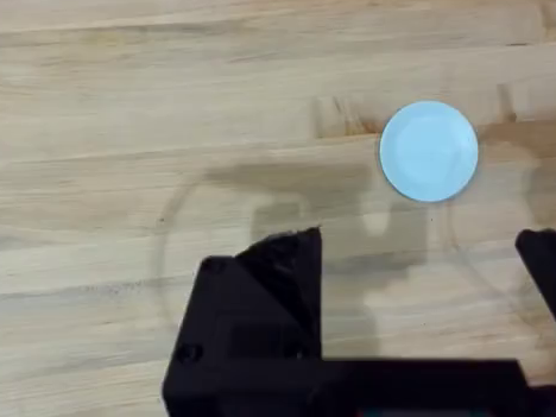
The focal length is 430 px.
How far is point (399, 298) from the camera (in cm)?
50.1
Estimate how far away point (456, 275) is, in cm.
50.7
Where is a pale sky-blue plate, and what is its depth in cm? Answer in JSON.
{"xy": [429, 143], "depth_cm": 49.6}
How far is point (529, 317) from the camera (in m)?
0.516
